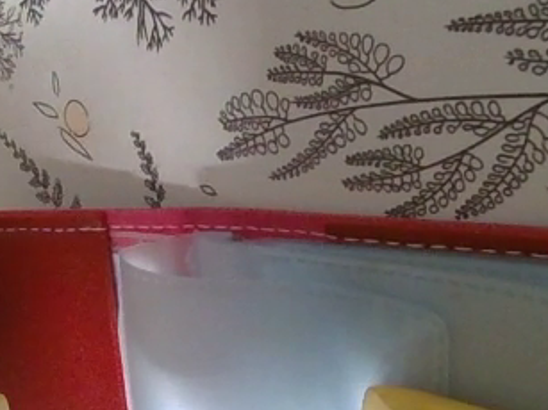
Which has the lower depth value, pixel (x=95, y=82) or pixel (x=427, y=32)?
pixel (x=427, y=32)

Report the depth value at pixel (x=448, y=403). Measure in cm.
roughly 8.8 centimeters

What's the straight distance from pixel (x=427, y=32) over to pixel (x=495, y=27)? Measure in cm.
roughly 0.8 centimeters

Which one is deeper in the image, pixel (x=495, y=27) or pixel (x=150, y=34)?
pixel (x=150, y=34)

depth check: pixel (x=138, y=325) vs pixel (x=295, y=31), which is farther
pixel (x=138, y=325)

How far do you reckon pixel (x=150, y=34) is from pixel (x=138, y=325)? Measure in cm.
roughly 5.0 centimeters

